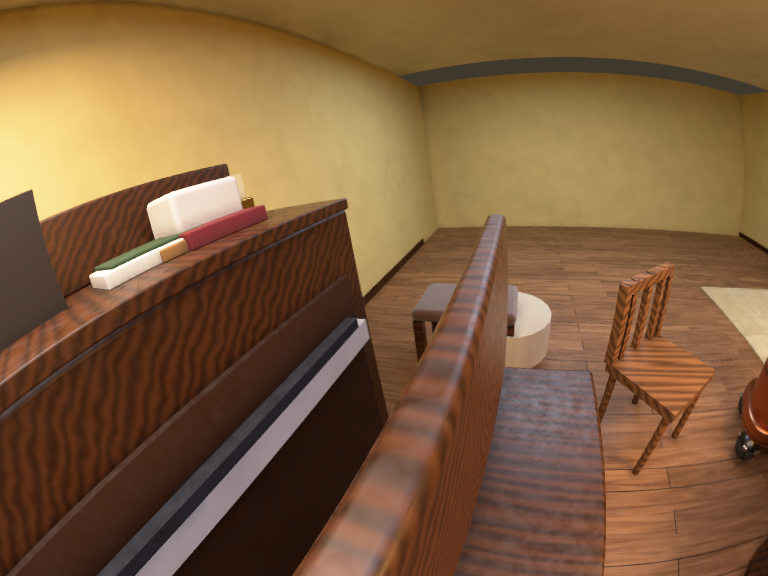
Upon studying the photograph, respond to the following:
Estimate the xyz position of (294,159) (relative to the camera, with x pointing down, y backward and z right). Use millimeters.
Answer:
(-980, -2198, -683)

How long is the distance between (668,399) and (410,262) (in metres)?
3.603

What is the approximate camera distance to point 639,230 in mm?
4124

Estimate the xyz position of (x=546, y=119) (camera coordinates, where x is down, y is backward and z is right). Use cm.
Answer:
(-278.5, -420.3, 268.6)

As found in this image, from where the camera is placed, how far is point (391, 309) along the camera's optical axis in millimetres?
3091

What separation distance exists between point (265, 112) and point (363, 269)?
6.030 feet

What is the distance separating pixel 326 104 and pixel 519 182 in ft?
12.193

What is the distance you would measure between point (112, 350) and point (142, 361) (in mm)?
67

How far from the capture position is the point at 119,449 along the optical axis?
1.240ft

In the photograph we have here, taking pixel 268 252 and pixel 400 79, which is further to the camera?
pixel 400 79

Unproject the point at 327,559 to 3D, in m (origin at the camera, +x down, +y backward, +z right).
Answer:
(0.191, -0.161, -0.040)

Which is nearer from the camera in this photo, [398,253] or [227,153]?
[227,153]

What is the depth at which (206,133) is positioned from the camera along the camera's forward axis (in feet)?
4.816

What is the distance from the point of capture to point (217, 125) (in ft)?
5.012

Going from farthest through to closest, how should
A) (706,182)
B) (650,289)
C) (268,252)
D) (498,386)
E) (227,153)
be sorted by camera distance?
(706,182)
(227,153)
(650,289)
(498,386)
(268,252)

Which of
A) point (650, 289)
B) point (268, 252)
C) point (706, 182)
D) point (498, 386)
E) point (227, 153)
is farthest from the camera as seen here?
point (706, 182)

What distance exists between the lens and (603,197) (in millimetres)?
4322

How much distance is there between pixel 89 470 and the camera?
1.016 feet

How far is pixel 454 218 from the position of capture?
18.498 ft

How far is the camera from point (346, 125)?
2.826m

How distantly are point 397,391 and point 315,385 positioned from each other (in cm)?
124.0

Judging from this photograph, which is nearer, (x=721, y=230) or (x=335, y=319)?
(x=335, y=319)

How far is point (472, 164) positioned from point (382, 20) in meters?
3.445
